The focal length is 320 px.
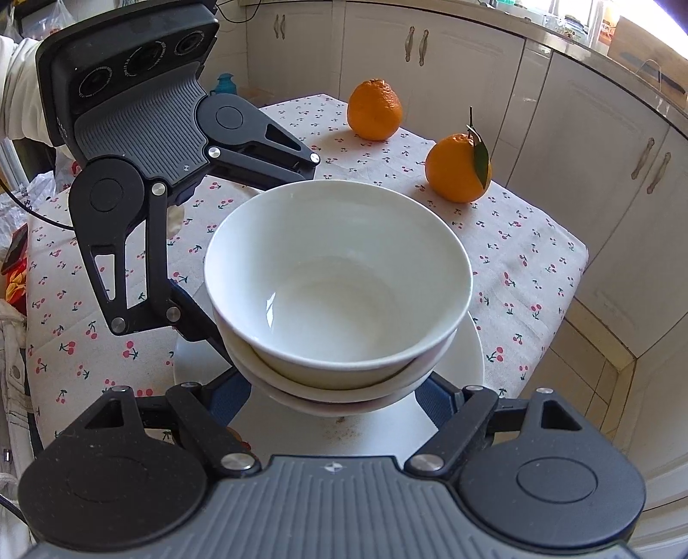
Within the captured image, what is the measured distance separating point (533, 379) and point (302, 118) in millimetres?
914

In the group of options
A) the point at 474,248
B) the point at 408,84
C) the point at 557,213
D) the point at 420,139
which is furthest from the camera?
the point at 408,84

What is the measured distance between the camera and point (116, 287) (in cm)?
12.1

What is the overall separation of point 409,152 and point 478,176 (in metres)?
0.151

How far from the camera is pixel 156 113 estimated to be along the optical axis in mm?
137

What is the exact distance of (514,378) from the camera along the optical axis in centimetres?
22.1

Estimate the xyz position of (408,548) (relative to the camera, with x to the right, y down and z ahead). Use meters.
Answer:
(0.011, 0.037, 0.035)

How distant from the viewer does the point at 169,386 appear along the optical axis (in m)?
0.199

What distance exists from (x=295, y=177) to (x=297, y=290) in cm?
8.0

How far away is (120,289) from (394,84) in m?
1.237

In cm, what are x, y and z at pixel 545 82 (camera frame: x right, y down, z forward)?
(59.8, -60.0, 60.2)

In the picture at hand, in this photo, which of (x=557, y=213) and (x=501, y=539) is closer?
(x=501, y=539)

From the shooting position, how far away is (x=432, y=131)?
1.020 metres

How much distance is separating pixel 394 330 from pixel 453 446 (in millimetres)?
76

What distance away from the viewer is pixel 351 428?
0.179 metres

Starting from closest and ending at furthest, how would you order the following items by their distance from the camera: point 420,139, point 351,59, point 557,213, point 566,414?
point 566,414
point 420,139
point 557,213
point 351,59

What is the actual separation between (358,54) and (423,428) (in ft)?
4.459

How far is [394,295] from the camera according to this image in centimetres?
14.3

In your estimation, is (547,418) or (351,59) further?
(351,59)

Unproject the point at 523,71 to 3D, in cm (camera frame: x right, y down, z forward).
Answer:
(55.1, -64.8, 63.4)

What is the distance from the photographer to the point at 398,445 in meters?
0.179

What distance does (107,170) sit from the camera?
122 millimetres

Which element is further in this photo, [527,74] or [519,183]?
[519,183]
